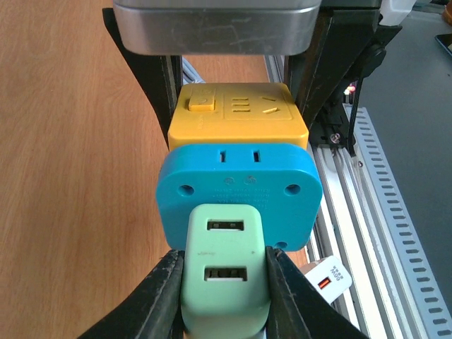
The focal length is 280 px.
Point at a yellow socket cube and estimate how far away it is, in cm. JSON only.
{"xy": [236, 116], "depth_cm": 12.3}
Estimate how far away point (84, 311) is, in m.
0.246
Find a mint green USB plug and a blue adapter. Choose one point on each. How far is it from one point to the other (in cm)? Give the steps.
Mint green USB plug: pixel (226, 271), depth ~ 8.5 cm
Blue adapter: pixel (239, 183), depth ~ 10.2 cm
Offset in the image plane ~ 2.6 cm
Depth offset = 10.2 - 8.5 = 1.7 cm
Distance = sqrt(offset in the image plane**2 + depth offset**2) = sqrt(2.6**2 + 1.7**2) = 3.1 cm
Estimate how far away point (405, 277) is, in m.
0.326
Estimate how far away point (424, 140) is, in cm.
44.7
